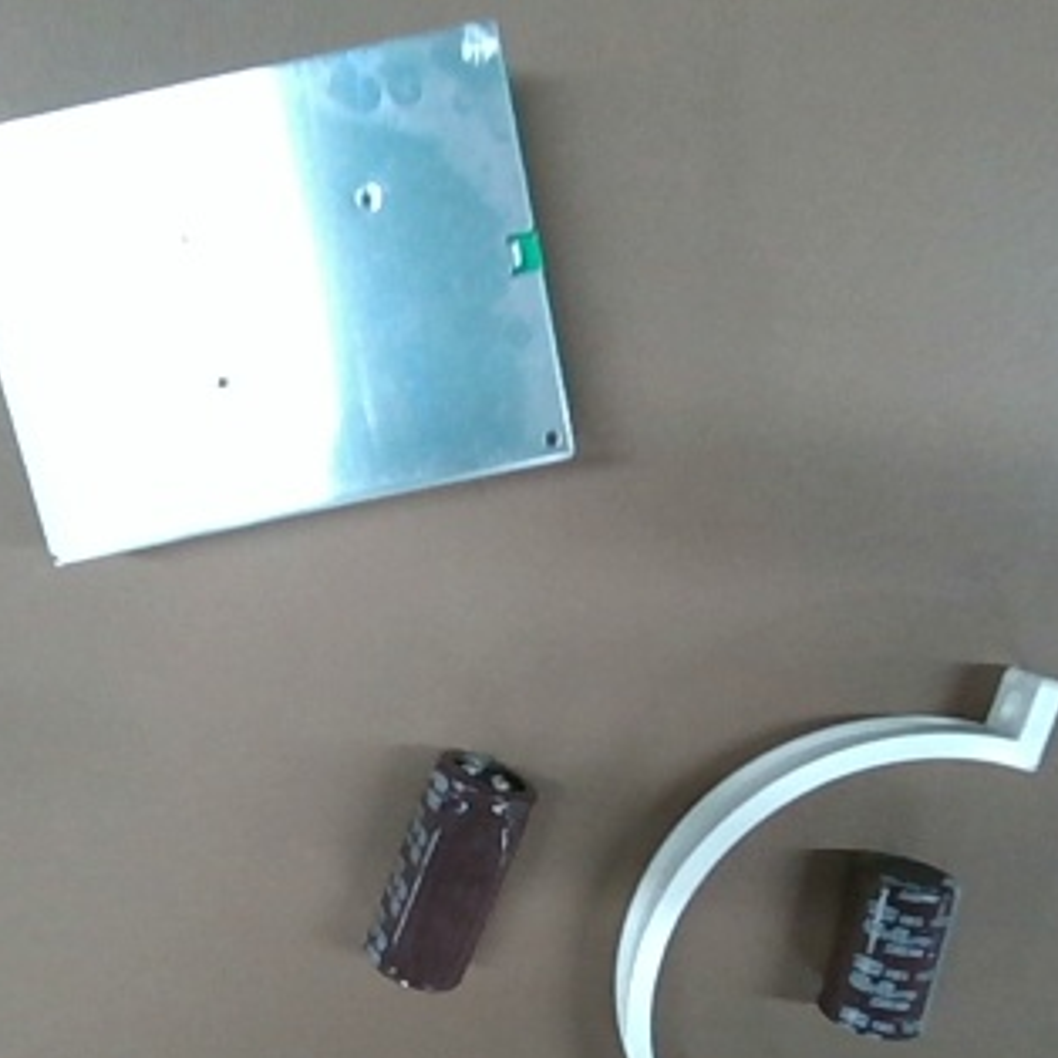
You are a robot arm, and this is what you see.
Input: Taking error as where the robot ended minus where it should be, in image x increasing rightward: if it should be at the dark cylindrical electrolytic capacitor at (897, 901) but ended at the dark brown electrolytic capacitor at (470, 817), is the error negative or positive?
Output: negative
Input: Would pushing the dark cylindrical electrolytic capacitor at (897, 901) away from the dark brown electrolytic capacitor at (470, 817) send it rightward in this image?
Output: yes
